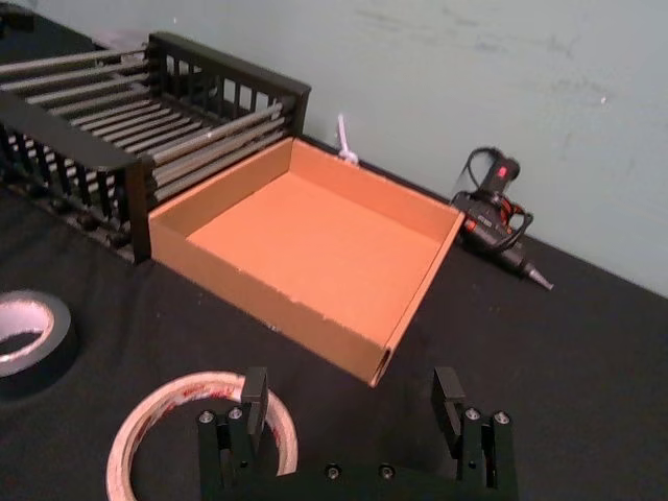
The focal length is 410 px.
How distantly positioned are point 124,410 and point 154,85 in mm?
415

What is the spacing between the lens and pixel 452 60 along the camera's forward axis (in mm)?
427

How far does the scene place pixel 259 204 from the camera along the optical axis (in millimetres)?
401

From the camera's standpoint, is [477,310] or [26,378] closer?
[26,378]

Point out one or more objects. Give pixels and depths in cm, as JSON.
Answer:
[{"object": "white tape", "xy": [172, 395], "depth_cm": 23.1}, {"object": "black box", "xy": [72, 130], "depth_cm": 27.3}, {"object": "silver tape", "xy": [52, 338], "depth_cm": 22.4}]

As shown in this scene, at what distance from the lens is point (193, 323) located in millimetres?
281

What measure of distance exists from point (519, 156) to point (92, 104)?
0.461 meters

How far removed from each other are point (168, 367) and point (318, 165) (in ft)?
0.863

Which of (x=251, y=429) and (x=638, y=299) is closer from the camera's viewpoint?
(x=251, y=429)

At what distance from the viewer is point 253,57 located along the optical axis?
0.547 m

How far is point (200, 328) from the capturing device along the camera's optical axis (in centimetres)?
27.8

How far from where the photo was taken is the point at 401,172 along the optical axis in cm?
51.7

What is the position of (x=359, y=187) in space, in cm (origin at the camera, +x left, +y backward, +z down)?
(-2.4, -42.8, -7.2)

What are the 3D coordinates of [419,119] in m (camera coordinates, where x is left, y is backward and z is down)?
(-0.095, -0.474, -0.159)

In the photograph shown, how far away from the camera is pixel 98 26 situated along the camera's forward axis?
2.198 ft

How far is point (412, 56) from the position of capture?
44.4 cm

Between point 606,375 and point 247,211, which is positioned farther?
point 247,211

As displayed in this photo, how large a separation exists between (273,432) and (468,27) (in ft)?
1.331
